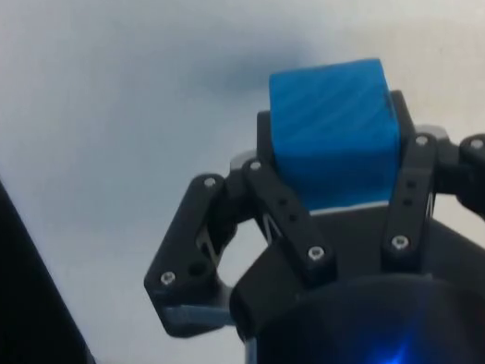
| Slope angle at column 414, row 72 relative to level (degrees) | 0 |
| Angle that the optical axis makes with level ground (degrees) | 45 |
